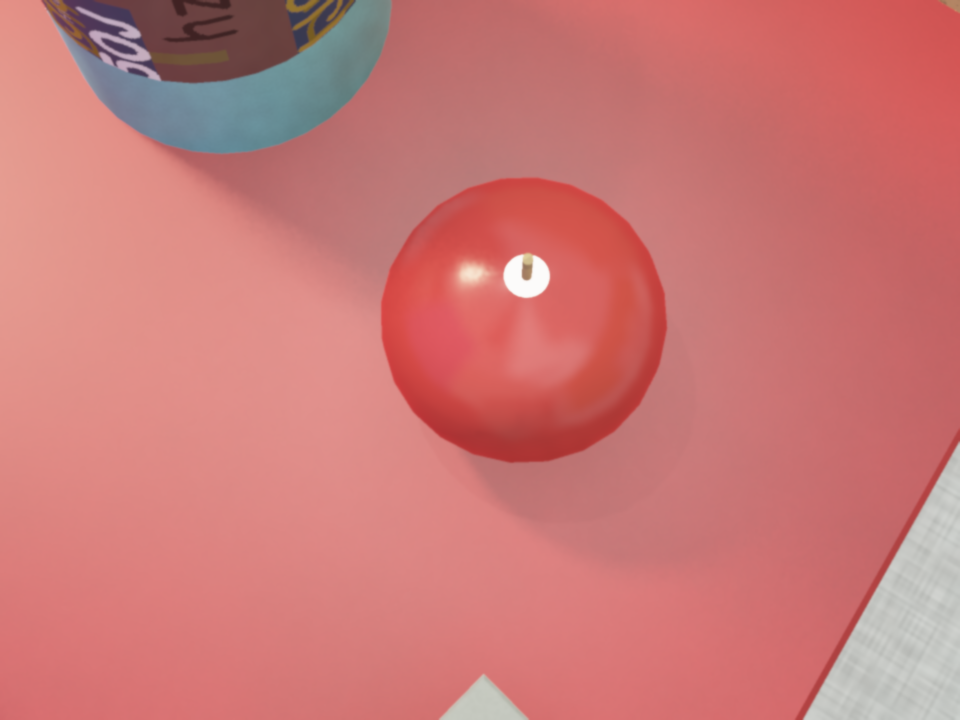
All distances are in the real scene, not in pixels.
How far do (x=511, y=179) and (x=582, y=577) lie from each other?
0.098 meters

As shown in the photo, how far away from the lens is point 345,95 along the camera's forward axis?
0.393m

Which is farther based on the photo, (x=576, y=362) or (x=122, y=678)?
(x=122, y=678)

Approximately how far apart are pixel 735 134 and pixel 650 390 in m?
0.075

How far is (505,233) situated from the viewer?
12.68 inches

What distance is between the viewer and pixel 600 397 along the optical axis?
0.324m

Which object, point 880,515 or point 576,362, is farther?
point 880,515

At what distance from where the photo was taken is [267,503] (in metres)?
0.366

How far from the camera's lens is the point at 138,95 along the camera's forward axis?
368 millimetres

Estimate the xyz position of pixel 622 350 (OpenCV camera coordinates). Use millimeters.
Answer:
(31, -2, 323)

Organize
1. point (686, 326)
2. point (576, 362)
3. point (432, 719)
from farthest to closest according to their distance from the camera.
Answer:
1. point (686, 326)
2. point (432, 719)
3. point (576, 362)

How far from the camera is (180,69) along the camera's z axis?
1.143 ft

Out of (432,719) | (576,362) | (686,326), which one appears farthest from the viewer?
(686,326)

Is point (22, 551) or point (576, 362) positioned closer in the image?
point (576, 362)

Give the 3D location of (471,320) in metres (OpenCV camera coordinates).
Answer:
(-0.002, -0.008, 0.318)

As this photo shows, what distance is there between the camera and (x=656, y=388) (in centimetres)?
37.4

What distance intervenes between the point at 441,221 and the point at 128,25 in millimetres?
82

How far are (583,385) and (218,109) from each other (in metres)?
0.120

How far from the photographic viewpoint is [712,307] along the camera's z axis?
14.97 inches

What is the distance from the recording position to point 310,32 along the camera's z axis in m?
0.352

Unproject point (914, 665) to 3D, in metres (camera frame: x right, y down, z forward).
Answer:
(0.342, 0.241, 1.173)

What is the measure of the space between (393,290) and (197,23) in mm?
73

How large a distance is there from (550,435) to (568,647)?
6.0cm
